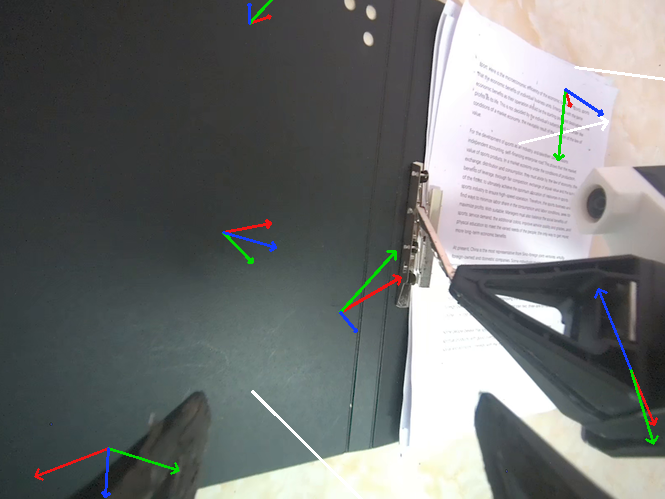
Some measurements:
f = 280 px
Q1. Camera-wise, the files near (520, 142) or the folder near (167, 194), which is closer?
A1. the folder

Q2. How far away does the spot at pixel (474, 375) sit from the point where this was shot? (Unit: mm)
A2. 241 millimetres, roughly.

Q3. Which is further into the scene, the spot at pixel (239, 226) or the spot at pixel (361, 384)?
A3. The farther one is the spot at pixel (361, 384).

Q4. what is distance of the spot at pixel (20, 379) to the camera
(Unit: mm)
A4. 133 millimetres from the camera.

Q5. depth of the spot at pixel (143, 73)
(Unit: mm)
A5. Estimated at 136 millimetres.

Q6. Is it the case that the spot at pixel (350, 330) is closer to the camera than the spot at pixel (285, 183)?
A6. No.

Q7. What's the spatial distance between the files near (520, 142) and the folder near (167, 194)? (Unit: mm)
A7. Straight line: 262 millimetres.

